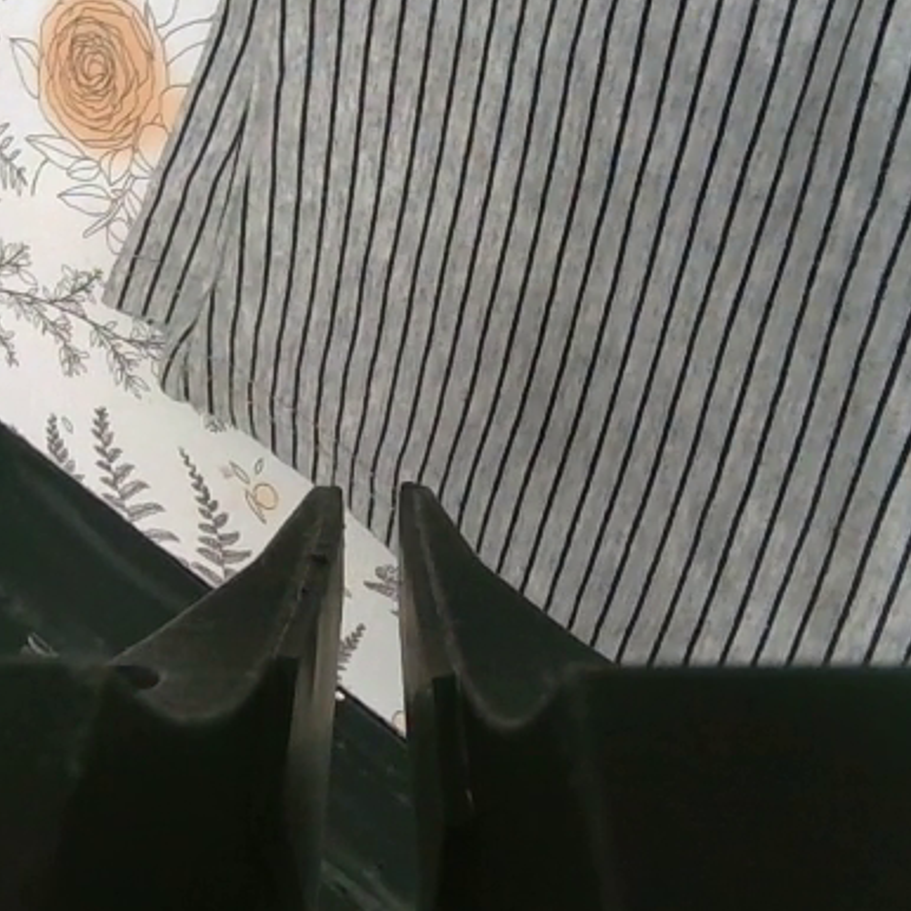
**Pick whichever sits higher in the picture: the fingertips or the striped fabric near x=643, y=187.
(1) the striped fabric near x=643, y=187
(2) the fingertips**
(1)

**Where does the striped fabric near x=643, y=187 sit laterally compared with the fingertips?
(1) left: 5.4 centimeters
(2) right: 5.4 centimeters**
(2)

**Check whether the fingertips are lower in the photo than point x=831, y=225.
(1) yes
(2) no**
(1)

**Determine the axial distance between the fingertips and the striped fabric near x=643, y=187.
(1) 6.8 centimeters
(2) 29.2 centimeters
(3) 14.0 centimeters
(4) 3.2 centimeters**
(1)

